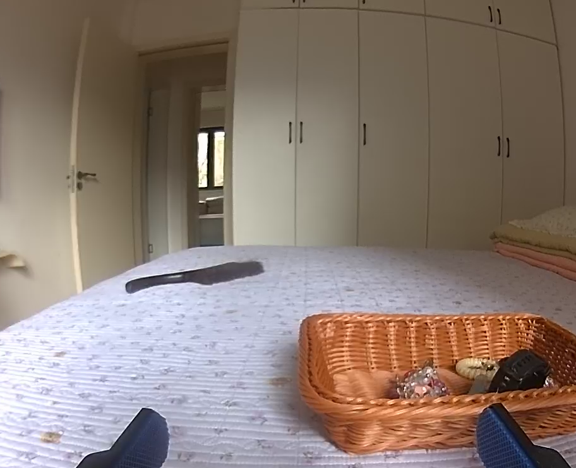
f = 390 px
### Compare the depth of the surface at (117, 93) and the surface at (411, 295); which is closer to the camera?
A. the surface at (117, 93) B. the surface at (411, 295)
B

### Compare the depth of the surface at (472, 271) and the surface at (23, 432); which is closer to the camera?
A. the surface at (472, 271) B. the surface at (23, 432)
B

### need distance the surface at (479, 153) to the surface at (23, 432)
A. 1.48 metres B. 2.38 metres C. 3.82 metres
B

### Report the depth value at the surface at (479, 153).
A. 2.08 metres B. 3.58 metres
A

